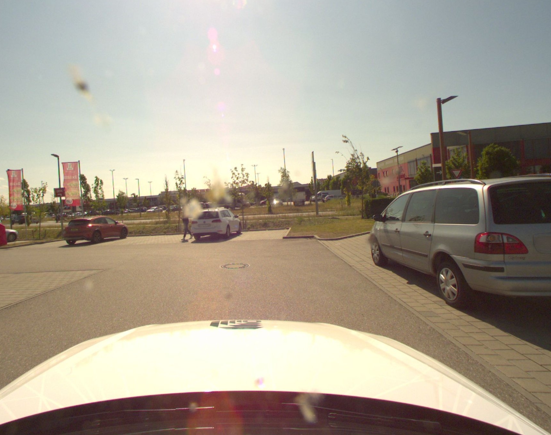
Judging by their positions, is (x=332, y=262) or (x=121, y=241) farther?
(x=121, y=241)

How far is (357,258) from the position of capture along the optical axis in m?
8.56

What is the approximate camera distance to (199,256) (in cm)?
933

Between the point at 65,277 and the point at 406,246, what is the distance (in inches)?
284

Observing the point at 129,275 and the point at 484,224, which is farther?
the point at 129,275

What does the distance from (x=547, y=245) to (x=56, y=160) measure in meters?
24.9

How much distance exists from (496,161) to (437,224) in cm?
5562

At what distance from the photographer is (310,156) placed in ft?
105

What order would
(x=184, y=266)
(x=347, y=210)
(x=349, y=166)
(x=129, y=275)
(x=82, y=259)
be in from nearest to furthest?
(x=129, y=275) < (x=184, y=266) < (x=82, y=259) < (x=349, y=166) < (x=347, y=210)

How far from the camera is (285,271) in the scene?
6.94 m

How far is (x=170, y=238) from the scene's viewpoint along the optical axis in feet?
54.6

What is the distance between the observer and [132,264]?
834cm

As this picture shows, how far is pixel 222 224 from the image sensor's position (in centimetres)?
1448

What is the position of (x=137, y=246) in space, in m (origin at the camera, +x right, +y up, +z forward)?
(-6.28, -1.27, 13.44)

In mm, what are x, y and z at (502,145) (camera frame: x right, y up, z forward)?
(33513, 10823, 52054)

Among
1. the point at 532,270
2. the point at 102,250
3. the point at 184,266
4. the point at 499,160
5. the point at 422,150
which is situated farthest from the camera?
the point at 422,150

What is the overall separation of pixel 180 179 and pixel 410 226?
21030 millimetres

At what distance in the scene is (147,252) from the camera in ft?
34.7

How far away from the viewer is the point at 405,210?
6.01m

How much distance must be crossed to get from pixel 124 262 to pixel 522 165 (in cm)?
7067

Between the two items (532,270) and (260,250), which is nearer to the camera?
(532,270)

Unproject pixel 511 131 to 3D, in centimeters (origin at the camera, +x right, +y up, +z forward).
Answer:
(4050, 1496, 6061)

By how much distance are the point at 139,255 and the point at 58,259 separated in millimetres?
2900
